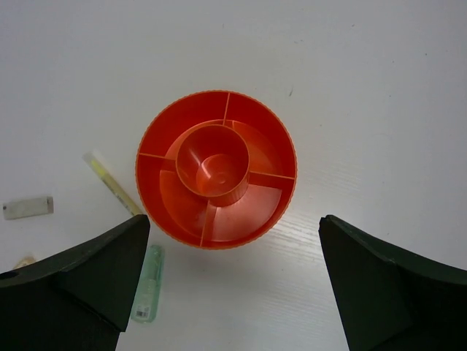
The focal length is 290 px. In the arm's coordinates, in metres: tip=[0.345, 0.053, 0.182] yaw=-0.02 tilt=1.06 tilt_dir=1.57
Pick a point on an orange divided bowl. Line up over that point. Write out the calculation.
Orange divided bowl: at (216, 161)
Spot straight below the gripper: (240, 229)
Error right in the picture: about -0.027 m
Error up in the picture: about 0.077 m
Picture right, in the arm's axes = (cos(yaw), sin(yaw)) = (cos(-0.02), sin(-0.02)) = (1.000, -0.020)
Picture up, in the arm's axes = (-sin(yaw), cos(yaw)) = (0.020, 1.000)
Move = error right * picture right + error up * picture up = -0.027 * (1.000, -0.020) + 0.077 * (0.020, 1.000) = (-0.025, 0.078) m
Goal = tip + move = (0.345, 0.053) + (-0.025, 0.078) = (0.320, 0.131) m
Length of the move = sqrt((-0.025)^2 + 0.078^2) = 0.082 m
Lined up before moving (within 0.02 m)? 0.082 >= 0.02, so no
